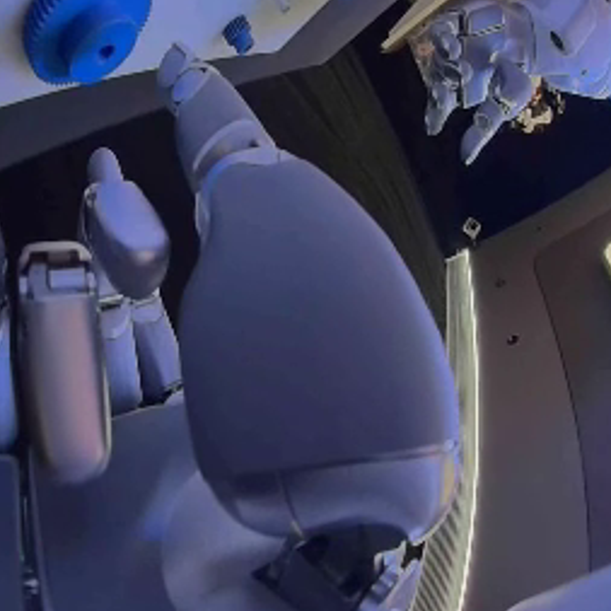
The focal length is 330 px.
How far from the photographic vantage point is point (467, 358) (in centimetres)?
221.2

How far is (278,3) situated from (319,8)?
5.89 inches

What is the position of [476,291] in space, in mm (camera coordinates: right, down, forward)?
(1439, -35, 2654)

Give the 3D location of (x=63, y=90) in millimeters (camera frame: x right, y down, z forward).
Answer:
(-129, -93, 126)

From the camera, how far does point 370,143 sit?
1.853 meters

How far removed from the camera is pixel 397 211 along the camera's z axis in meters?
1.988

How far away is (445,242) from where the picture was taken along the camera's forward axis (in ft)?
9.227

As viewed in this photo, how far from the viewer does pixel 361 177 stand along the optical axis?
1556 millimetres

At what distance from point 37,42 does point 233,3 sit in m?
0.146

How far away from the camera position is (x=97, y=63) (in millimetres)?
96

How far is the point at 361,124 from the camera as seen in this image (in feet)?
5.874

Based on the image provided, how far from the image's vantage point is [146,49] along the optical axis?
0.489 ft

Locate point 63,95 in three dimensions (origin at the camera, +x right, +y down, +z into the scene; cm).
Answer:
(-13.2, -9.3, 12.9)

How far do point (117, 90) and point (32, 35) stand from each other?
11.5cm

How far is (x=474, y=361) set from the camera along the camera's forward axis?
216.7 cm
